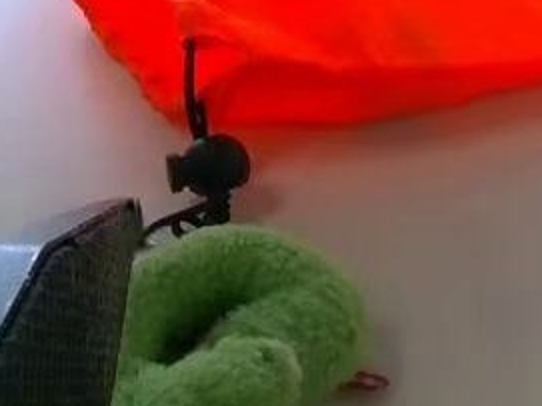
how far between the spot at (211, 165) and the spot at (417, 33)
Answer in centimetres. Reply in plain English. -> In the real scene, the spot at (211, 165) and the spot at (417, 33) are separated by 9 centimetres, point to point.
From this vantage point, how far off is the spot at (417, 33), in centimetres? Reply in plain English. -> The spot at (417, 33) appears at a camera distance of 24 centimetres.
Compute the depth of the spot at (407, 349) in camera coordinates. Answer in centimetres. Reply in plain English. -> The depth of the spot at (407, 349) is 17 centimetres.
